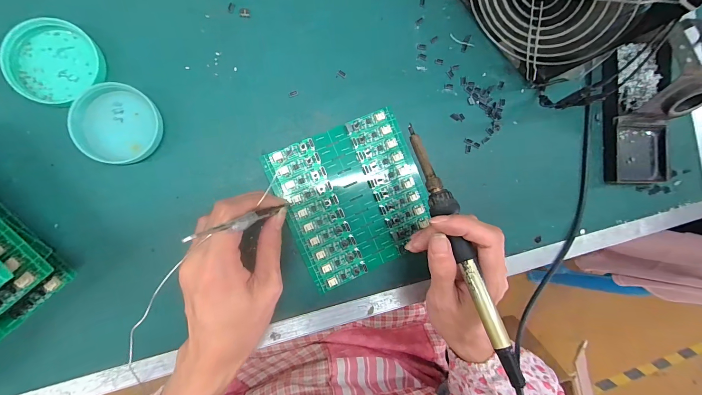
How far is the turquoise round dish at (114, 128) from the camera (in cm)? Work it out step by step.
Edge pixels: (66, 123), (163, 123)
Physical size ≈ 8.0 cm
Size in the image = 163 − 66 = 97 px
Focal length ≈ 310 px
Depth = focal length × physical size ÷ size in the image = 310 × 8.0 ÷ 97 = 25.6 cm
